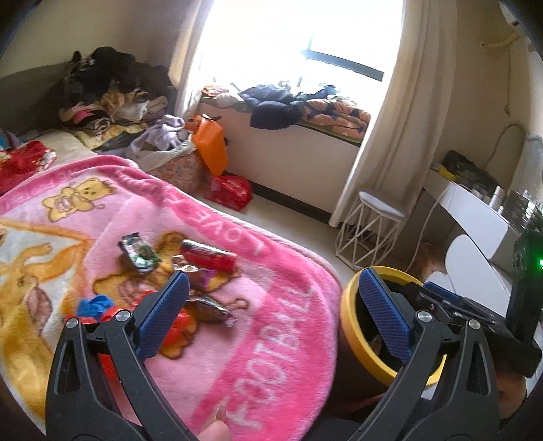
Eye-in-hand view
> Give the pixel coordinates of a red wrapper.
<209, 258>
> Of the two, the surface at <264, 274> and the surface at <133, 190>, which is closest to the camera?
the surface at <264, 274>
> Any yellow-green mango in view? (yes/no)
no
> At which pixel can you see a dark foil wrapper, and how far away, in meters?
<210, 307>, 0.239 m
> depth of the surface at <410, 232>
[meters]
1.283 m
